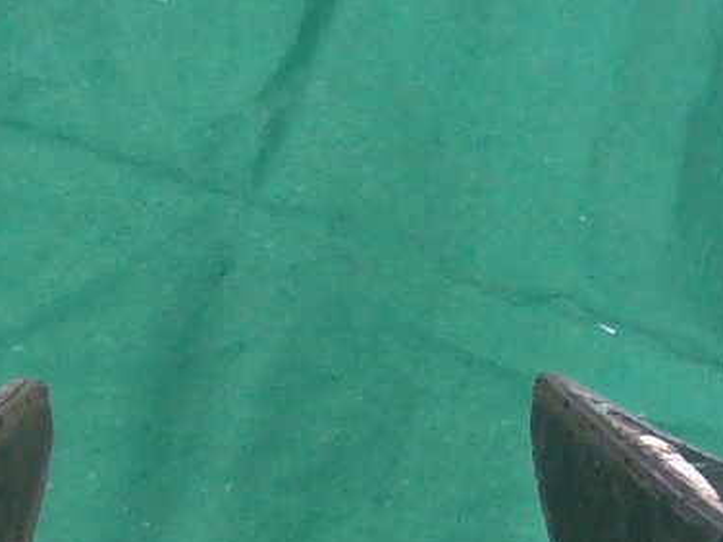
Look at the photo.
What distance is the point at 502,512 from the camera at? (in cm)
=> 31.9 cm
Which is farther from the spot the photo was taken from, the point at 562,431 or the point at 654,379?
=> the point at 654,379
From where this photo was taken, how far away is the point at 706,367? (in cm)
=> 35.3 cm
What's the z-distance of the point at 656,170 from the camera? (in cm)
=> 36.9 cm
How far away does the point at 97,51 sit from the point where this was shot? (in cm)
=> 32.2 cm
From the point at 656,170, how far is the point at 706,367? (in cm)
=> 8.6 cm
